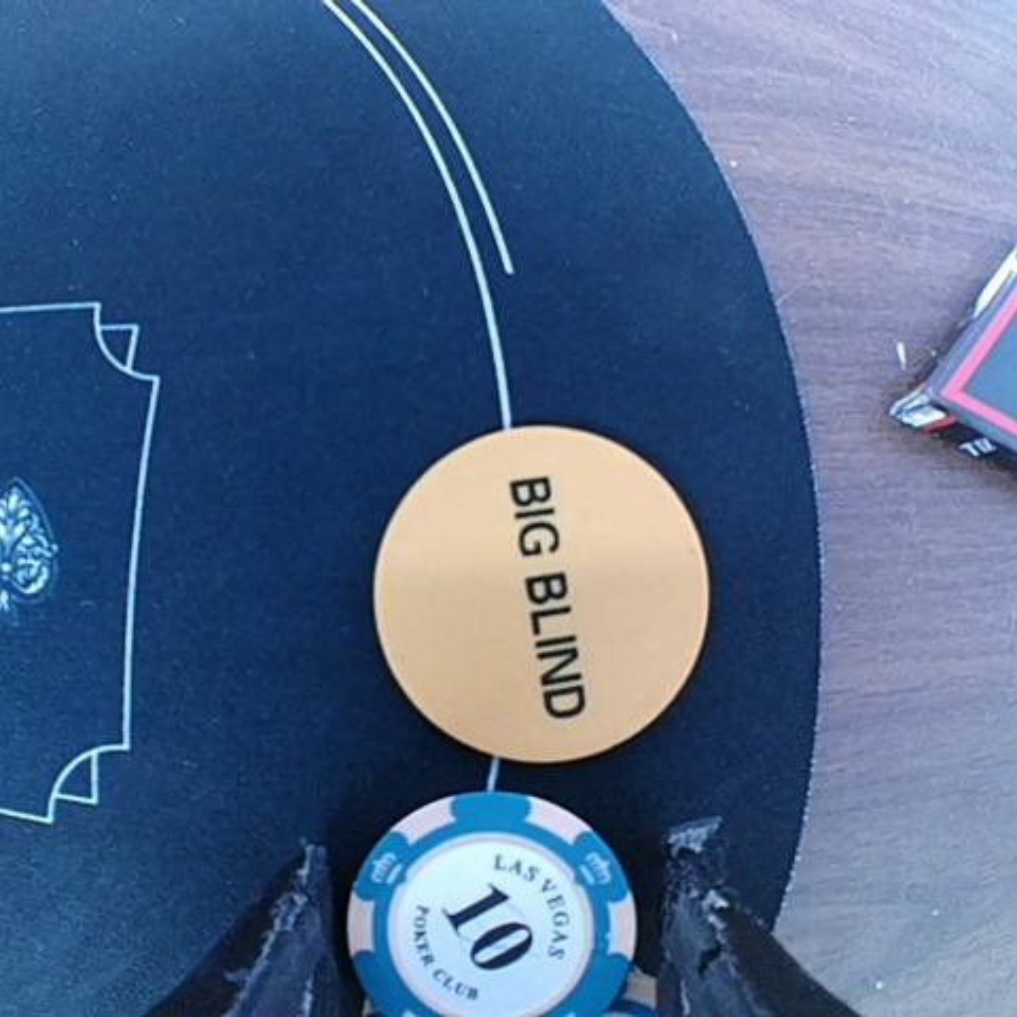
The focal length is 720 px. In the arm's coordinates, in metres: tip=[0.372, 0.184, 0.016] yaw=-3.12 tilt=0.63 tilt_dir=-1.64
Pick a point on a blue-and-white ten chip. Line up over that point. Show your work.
Blue-and-white ten chip: at (492, 880)
Going straight down, the gripper lands at: (496, 888)
Gap right in the picture ≈ 0.000 m
Gap up in the picture ≈ 0.003 m
Picture right, in the arm's axes = (cos(yaw), sin(yaw)) = (cos(-3.12), sin(-3.12)) = (-1.000, -0.022)
Picture up, in the arm's axes = (-sin(yaw), cos(yaw)) = (0.022, -1.000)
Move = gap right × picture right + gap up × picture up = 0.000 × (-1.000, -0.022) + 0.003 × (0.022, -1.000) = (0.000, -0.003) m
New position = tip + move = (0.372, 0.184) + (0.000, -0.003) = (0.372, 0.181) m
Length of the move = √(0.000² + (-0.003)²) = 0.003 m
Lined up before moving (within 0.02 m)? 0.003 < 0.02, so yes
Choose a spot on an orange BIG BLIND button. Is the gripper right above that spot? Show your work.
Orange BIG BLIND button: at (539, 592)
Going straight down, the gripper lands at: (496, 888)
Gap right in the picture ≈ 0.007 m
Gap up in the picture ≈ 0.043 m
Picture right, in the arm's axes = (cos(yaw), sin(yaw)) = (cos(-3.12), sin(-3.12)) = (-1.000, -0.022)
Picture up, in the arm's axes = (-sin(yaw), cos(yaw)) = (0.022, -1.000)
Move = gap right × picture right + gap up × picture up = 0.007 × (-1.000, -0.022) + 0.043 × (0.022, -1.000) = (-0.006, -0.043) m
New position = tip + move = (0.372, 0.184) + (-0.006, -0.043) = (0.366, 0.141) m
Length of the move = √((-0.006)² + (-0.043)²) = 0.043 m
Lined up (within 0.02 m)? 0.043 ≥ 0.02, so no
